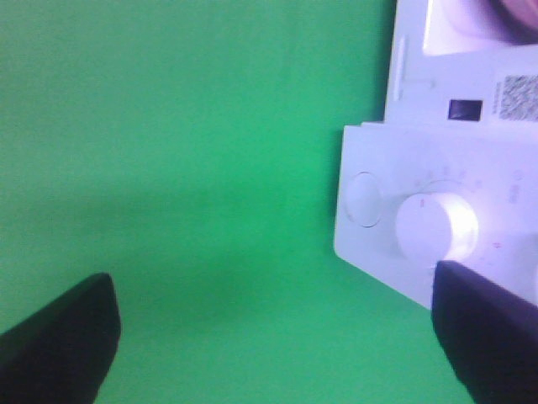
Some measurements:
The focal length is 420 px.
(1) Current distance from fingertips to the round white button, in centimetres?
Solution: Approximately 14.7 centimeters.
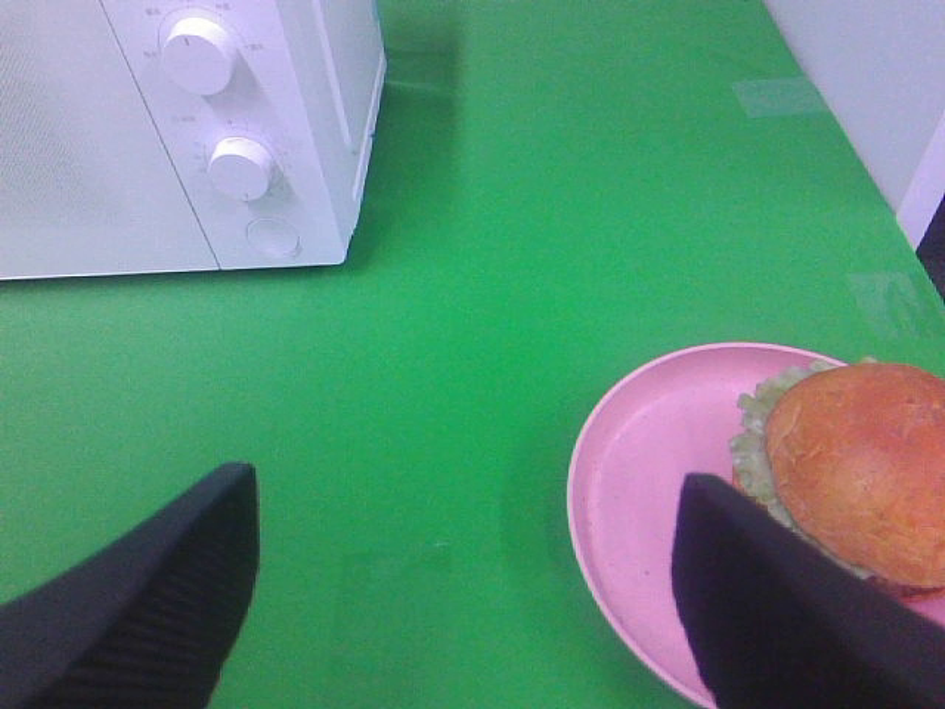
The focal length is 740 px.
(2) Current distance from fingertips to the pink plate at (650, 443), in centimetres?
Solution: Approximately 31.6 centimeters.
